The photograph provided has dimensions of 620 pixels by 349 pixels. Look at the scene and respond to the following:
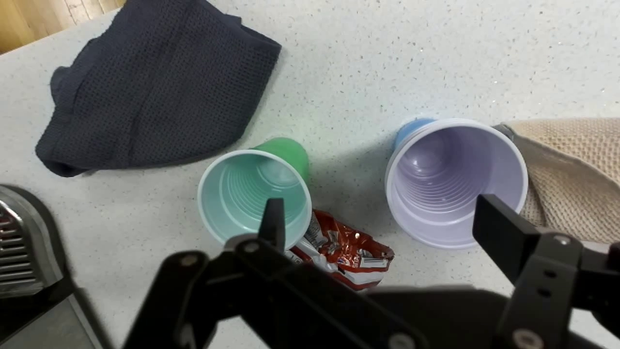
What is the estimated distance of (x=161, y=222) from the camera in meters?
0.43

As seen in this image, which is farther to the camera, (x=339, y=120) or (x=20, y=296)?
(x=20, y=296)

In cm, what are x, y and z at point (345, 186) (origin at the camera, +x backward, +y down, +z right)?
(-39.1, 1.3, 3.7)

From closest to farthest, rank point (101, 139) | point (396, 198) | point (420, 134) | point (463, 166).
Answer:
point (420, 134)
point (396, 198)
point (463, 166)
point (101, 139)

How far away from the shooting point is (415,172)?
1.168 ft

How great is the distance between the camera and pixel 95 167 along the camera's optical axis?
14.31 inches

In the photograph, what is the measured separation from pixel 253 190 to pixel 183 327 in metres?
0.28

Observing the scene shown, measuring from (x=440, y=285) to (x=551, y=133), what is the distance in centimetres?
20.2

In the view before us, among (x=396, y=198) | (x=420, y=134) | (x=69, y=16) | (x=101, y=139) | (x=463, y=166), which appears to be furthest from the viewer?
(x=69, y=16)

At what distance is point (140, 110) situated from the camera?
0.34 meters

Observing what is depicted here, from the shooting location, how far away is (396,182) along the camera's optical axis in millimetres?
295

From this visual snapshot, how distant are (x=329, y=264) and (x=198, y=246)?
0.17 m

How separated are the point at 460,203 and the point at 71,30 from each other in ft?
1.38

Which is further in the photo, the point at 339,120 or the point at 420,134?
the point at 339,120

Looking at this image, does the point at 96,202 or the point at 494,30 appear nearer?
the point at 494,30

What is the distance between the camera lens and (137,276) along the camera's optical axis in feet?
1.52

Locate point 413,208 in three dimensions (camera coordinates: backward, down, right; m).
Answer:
(-0.286, 0.027, 0.082)

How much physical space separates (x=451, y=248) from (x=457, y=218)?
0.04 metres

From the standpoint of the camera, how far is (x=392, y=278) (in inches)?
16.52

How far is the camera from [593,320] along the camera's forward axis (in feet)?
1.32

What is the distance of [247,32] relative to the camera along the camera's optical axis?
330 millimetres

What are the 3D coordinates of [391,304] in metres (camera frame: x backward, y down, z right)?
(-0.090, 0.033, 0.020)

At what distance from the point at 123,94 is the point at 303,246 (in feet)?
0.75
